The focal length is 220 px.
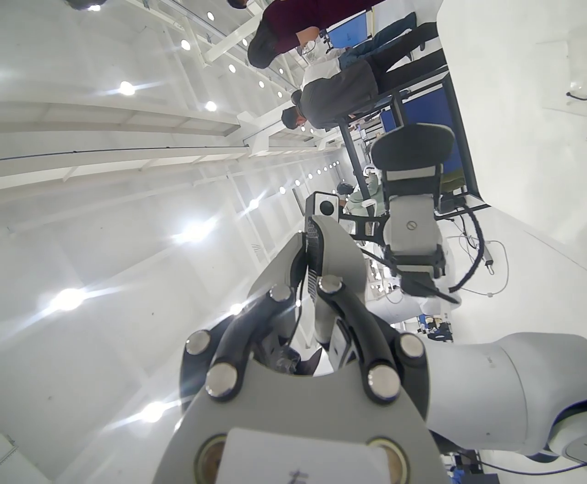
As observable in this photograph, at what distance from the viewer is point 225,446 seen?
0.047 metres

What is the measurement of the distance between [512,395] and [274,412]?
58.0 centimetres

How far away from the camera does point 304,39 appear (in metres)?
1.623

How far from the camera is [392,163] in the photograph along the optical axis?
0.189 metres

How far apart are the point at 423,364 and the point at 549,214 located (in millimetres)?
592

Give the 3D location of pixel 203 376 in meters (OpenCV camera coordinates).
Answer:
(-0.031, 0.045, 0.067)

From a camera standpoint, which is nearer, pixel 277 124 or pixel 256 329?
pixel 256 329

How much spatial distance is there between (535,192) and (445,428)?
514mm

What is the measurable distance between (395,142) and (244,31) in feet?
17.459

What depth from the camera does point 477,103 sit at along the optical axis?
1.916ft

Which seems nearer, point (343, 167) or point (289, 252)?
point (289, 252)

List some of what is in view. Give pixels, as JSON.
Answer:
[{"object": "zip tie", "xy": [299, 316]}]

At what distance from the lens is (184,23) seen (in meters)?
3.692

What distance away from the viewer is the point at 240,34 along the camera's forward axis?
3877 millimetres

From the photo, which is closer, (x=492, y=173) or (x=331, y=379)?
(x=331, y=379)

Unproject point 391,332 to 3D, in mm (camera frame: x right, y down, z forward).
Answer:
(33, 35, 80)

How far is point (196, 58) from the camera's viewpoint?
402.6 centimetres

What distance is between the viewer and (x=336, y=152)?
22.275 feet
